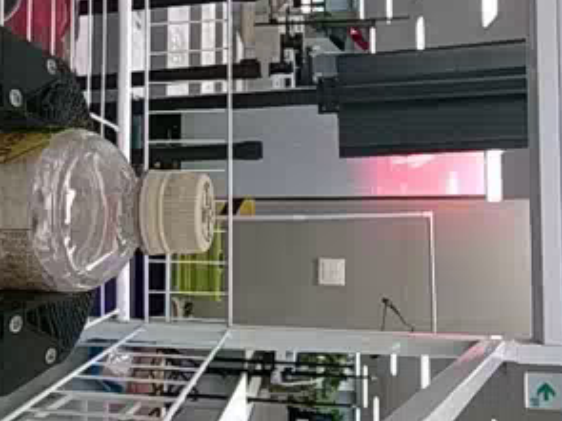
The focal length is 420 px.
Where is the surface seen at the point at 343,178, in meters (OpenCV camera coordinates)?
(0.293, -0.154, 2.009)

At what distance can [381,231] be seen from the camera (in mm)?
1962

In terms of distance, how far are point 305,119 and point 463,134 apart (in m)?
0.87

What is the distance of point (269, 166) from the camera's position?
205.1 centimetres

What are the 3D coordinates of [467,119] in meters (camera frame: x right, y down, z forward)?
(0.564, -0.279, 1.316)

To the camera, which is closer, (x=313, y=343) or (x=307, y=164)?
(x=313, y=343)

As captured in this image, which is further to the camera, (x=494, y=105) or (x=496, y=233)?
(x=496, y=233)

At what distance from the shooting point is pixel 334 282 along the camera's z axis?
6.467 feet

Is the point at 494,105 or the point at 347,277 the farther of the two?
the point at 347,277

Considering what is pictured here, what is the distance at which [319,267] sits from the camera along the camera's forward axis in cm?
198.0

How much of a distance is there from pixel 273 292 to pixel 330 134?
81.1 centimetres

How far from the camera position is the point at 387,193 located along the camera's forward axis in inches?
78.29

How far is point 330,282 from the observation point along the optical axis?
1973 millimetres

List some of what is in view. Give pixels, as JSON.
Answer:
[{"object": "clear bottle", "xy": [10, 214]}]

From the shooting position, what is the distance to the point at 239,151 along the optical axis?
155.8cm

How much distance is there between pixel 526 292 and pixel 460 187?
531mm

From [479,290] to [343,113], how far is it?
1.12m

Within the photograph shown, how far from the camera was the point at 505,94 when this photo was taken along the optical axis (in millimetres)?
1304
